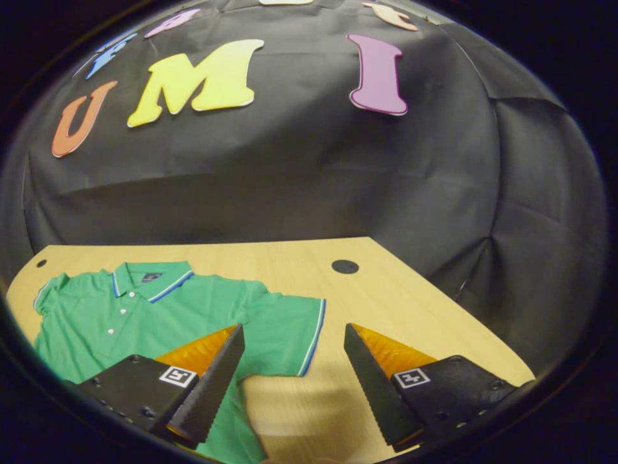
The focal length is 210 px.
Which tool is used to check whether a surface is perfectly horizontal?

A spirit level

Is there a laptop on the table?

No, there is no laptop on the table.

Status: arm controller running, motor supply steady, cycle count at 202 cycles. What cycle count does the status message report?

202 cycles

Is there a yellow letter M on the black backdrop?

Yes, a yellow letter M is on the black backdrop.

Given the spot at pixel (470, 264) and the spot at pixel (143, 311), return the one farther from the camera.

spot at pixel (470, 264)

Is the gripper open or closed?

The gripper is open, with a gap between its two jaws.

